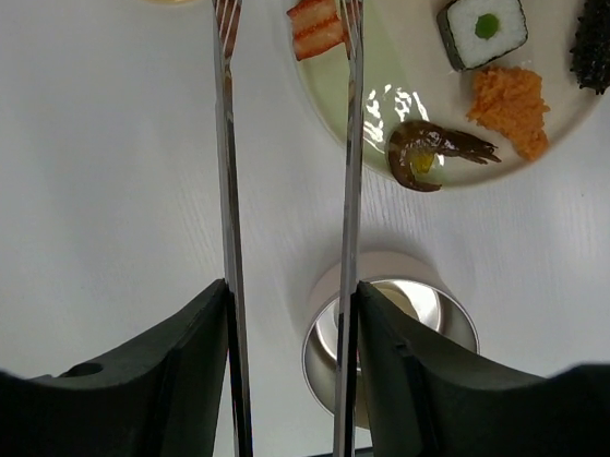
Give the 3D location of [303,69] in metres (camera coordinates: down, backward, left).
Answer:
(-0.104, -0.280, 0.001)

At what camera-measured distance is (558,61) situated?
27.8 centimetres

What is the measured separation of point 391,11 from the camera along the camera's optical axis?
27.4cm

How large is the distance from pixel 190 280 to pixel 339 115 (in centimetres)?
16.9

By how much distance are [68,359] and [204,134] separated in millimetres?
226

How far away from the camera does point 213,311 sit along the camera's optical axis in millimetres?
115

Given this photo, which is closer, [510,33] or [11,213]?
[510,33]

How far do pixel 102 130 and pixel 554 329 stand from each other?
378 millimetres

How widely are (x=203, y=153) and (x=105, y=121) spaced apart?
73 millimetres

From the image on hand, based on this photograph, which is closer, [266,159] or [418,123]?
[418,123]

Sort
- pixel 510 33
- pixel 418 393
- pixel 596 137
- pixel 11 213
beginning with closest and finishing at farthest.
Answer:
pixel 418 393 < pixel 510 33 < pixel 596 137 < pixel 11 213

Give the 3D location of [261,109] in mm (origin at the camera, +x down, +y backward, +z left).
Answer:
(-83, -298, 31)

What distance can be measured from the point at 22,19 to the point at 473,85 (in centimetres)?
30.1

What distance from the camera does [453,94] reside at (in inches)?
11.20

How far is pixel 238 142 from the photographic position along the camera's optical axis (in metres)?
0.304

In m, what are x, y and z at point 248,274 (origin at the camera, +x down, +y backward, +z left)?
(0.036, -0.330, 0.044)

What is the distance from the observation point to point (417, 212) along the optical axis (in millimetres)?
314

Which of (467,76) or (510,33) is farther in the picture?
(467,76)

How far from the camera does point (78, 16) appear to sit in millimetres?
285

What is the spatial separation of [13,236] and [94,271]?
0.067 m

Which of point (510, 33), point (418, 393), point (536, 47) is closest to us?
point (418, 393)

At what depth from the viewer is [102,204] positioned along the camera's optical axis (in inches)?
12.53

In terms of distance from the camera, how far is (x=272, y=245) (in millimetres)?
323
